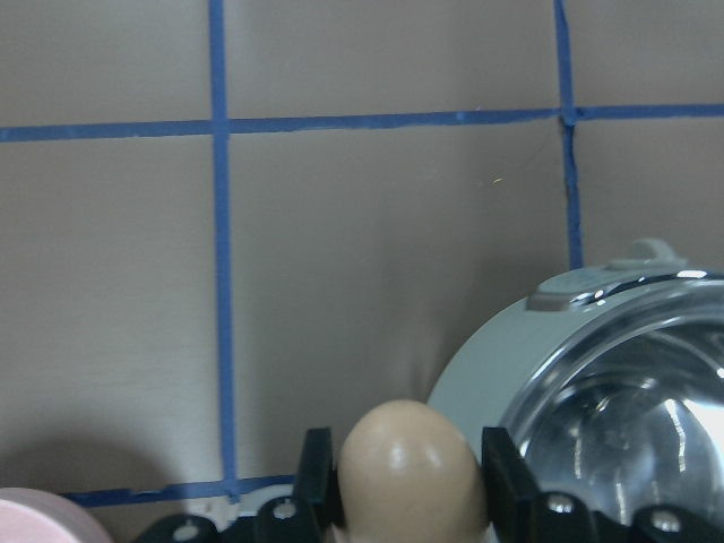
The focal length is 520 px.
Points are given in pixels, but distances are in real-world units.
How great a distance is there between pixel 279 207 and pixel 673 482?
0.296 meters

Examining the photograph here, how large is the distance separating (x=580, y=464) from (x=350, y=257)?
0.191 metres

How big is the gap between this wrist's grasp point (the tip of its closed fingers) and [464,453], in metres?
0.023

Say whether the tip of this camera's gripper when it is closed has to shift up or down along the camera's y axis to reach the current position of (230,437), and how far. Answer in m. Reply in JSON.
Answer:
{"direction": "down", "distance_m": 0.050}

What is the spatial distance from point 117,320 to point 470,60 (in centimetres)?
29.9

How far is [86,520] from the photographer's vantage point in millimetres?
305

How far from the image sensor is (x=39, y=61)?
345mm

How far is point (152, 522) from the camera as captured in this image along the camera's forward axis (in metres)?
0.334

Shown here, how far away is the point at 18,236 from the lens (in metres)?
0.337

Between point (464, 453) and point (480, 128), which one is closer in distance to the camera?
point (464, 453)

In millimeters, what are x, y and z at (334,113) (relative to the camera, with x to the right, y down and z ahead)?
(-23, -108, 361)

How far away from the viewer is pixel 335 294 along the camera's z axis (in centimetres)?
35.3

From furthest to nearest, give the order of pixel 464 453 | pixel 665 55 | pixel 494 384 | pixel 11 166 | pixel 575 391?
pixel 665 55 → pixel 11 166 → pixel 575 391 → pixel 494 384 → pixel 464 453

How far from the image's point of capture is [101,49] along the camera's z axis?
350 mm

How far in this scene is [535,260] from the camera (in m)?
0.367

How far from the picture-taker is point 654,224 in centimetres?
37.8

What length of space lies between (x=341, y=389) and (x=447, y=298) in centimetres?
9.5

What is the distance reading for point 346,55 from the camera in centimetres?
36.4

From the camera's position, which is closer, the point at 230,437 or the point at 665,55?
the point at 230,437

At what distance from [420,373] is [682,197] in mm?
232

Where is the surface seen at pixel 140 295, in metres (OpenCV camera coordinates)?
(-0.148, 0.017, 0.342)

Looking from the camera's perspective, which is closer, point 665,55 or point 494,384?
point 494,384

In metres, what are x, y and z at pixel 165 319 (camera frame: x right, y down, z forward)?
(-0.132, 0.032, 0.342)

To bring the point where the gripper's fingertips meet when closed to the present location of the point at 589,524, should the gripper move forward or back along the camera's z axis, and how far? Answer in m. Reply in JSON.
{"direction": "back", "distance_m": 0.053}

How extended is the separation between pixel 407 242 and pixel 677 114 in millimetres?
223

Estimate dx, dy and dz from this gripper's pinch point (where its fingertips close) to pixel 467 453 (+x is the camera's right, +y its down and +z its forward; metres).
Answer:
(0.021, 0.002, 0.012)

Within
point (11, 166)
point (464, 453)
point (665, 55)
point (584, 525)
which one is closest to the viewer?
point (584, 525)
